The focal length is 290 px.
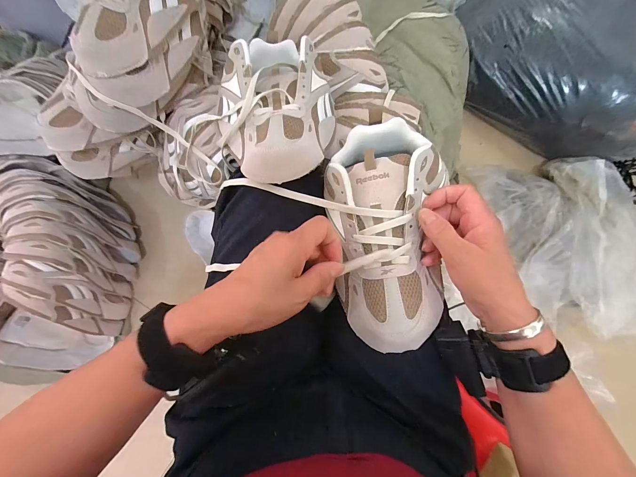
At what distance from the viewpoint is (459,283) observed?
0.257 meters

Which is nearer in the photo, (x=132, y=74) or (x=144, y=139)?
(x=132, y=74)

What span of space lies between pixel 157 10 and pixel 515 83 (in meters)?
0.699

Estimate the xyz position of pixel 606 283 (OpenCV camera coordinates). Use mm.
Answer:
(607, 95, 602)

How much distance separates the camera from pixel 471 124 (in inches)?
28.73

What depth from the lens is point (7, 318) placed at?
56.3 centimetres

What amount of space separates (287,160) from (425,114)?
1.153 ft

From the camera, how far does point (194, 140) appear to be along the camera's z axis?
41.4 cm

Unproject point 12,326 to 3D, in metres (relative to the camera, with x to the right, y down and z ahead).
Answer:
(-0.610, 0.176, 0.571)

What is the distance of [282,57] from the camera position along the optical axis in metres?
0.406

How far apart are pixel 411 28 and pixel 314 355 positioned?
58.4cm

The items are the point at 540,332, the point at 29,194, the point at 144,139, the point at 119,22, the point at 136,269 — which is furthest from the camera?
the point at 136,269

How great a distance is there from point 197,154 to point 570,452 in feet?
1.652

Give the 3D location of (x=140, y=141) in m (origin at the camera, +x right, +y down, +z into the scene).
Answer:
(-0.302, -0.165, 0.488)

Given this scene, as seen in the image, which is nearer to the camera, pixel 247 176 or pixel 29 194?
pixel 247 176

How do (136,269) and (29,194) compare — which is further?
(136,269)

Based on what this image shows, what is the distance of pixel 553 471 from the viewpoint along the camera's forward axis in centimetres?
23.1

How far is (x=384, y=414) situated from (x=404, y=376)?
0.044 metres

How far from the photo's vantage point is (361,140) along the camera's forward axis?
331mm

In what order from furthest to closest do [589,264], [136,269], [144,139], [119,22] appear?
[136,269], [589,264], [144,139], [119,22]

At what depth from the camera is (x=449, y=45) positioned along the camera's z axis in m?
0.520

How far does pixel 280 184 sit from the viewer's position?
1.008ft

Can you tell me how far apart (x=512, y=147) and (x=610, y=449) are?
687 mm
